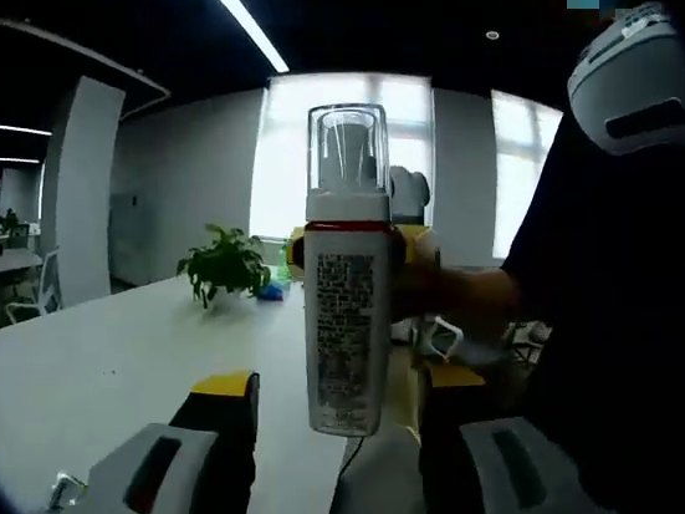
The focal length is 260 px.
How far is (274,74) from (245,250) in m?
2.363

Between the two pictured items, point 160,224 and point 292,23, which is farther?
point 160,224

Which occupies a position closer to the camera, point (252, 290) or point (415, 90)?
point (252, 290)

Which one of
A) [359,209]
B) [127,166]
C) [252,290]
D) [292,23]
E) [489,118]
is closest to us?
[359,209]

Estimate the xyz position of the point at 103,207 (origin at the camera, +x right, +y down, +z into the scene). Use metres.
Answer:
(-2.616, -0.517, 1.952)

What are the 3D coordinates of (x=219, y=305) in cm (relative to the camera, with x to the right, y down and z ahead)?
(-51.6, 20.9, 101.0)

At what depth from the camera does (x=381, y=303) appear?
0.085 meters

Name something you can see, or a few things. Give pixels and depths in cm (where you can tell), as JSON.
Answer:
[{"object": "potted plant", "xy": [224, 269], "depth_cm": 94.7}, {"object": "white table", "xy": [62, 385]}]

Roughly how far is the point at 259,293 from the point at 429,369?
1226 millimetres

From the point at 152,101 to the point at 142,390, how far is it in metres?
3.728

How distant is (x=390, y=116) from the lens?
7.360ft

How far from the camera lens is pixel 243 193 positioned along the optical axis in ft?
8.114

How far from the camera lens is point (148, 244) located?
103.90 inches

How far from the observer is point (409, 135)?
2.249m

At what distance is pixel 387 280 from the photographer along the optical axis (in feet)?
0.280

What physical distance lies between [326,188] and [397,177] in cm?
14.5

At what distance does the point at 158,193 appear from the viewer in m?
2.551

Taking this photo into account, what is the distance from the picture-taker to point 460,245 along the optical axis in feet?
7.467
